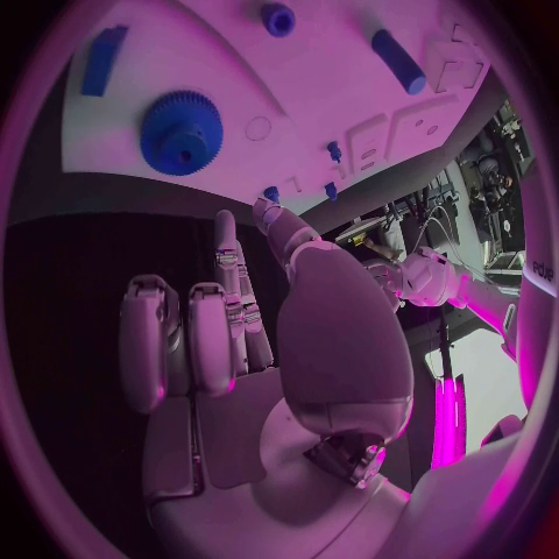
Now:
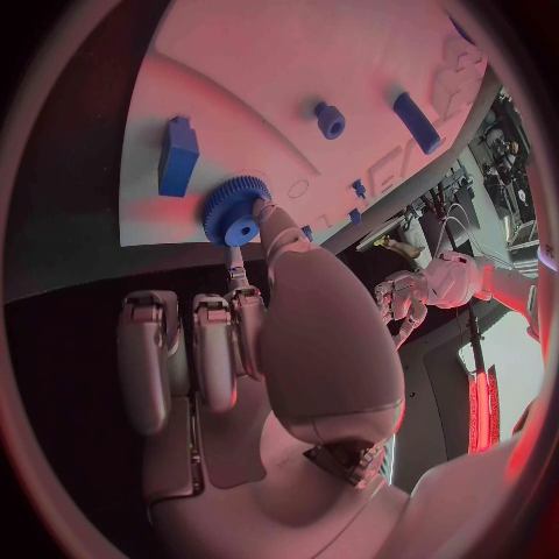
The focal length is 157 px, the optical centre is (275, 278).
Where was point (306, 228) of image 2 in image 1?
[273, 190]
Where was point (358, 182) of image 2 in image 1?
[334, 144]
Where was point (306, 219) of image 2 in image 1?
[273, 178]
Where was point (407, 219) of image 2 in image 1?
[388, 220]
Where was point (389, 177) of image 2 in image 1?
[371, 150]
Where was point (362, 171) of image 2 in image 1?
[339, 132]
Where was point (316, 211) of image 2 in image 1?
[283, 168]
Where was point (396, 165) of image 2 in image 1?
[380, 138]
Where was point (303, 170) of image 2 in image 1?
[262, 103]
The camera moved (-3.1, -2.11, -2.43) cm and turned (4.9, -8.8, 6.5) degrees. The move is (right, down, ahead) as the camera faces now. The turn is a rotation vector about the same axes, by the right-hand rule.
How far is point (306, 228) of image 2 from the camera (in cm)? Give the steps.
In image 1: (273, 190)
Lens distortion: too large to triangulate
Depth by eye ≈ 23.4 cm
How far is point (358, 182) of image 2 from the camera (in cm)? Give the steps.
In image 1: (334, 144)
Lens distortion: too large to triangulate
Depth by eye ≈ 17.6 cm
